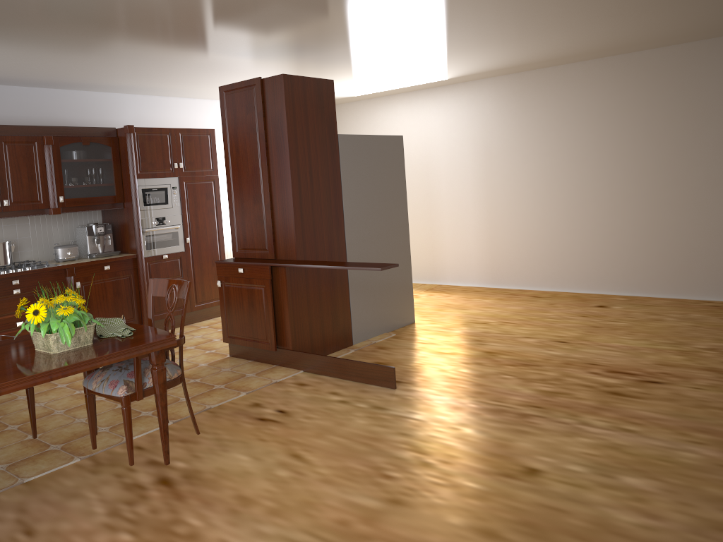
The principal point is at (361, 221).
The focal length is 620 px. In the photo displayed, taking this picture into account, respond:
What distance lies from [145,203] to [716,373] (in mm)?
4971

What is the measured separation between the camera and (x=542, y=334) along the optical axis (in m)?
5.14

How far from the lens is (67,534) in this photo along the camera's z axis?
257cm

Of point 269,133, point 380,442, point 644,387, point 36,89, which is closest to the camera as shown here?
point 380,442

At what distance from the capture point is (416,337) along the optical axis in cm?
533

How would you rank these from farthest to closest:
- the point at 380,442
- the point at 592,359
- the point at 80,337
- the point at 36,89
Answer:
the point at 36,89, the point at 592,359, the point at 380,442, the point at 80,337

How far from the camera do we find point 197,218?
6.53 m

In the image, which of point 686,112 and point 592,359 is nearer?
point 592,359

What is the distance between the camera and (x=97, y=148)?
5.82m

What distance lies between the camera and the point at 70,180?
18.4ft

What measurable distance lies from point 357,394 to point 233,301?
4.71 ft

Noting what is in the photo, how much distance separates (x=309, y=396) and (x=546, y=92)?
4424 mm

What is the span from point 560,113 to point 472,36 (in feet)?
7.15

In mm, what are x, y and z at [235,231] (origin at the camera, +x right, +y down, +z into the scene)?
(-1030, 82, 5099)

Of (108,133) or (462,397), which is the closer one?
(462,397)

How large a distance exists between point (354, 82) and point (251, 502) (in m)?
4.97

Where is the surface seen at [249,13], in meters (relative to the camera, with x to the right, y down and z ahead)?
(-0.70, -1.29, 3.89)

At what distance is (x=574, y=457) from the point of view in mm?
2932

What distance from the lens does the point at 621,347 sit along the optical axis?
4.63 metres

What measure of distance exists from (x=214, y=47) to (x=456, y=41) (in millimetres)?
1939

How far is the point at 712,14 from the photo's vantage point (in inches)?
189

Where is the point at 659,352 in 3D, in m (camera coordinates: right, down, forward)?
(2.12, 0.94, 4.45)

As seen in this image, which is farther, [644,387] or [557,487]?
[644,387]
